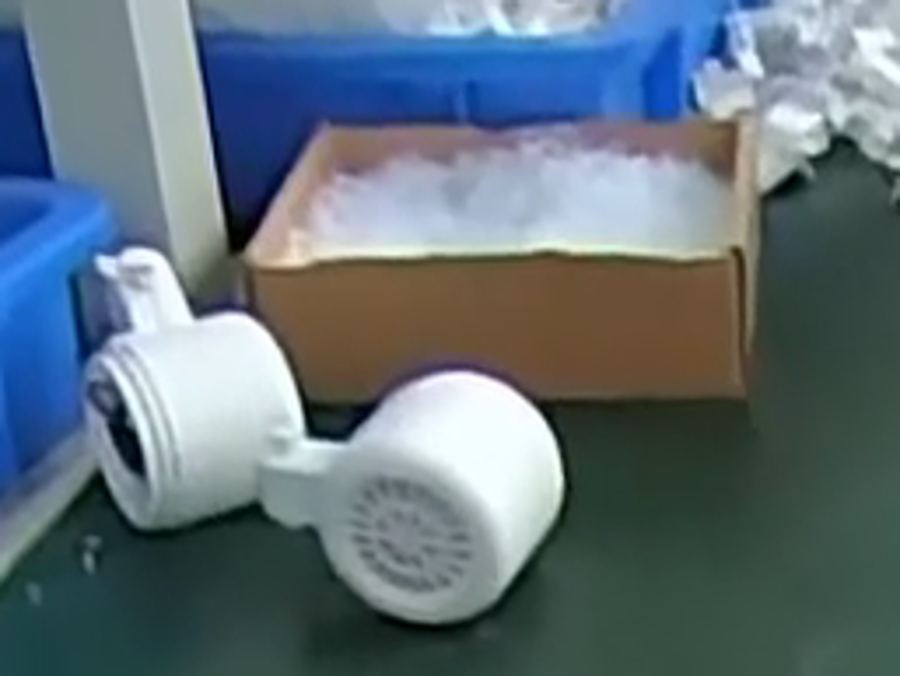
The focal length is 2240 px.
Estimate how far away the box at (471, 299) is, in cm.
80.4
